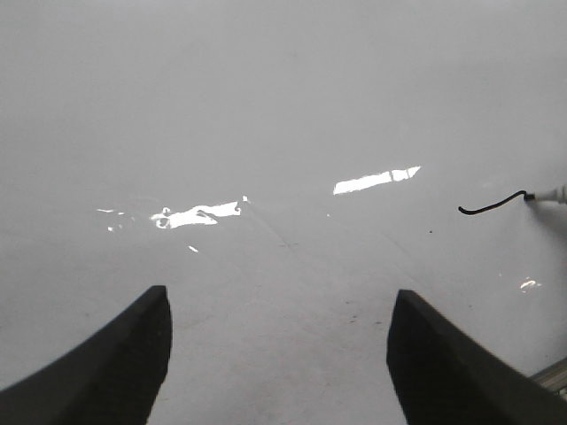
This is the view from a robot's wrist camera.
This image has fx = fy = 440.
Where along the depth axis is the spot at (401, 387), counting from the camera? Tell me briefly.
Roughly 4.1 in from the viewpoint.
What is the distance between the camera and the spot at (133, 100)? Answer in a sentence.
It's about 8.3 in away.
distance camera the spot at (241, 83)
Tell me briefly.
Approximately 9.1 in.
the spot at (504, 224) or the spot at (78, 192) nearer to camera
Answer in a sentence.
The spot at (78, 192) is the nearer one.
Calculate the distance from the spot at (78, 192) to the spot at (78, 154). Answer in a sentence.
They're about 0.7 in apart.
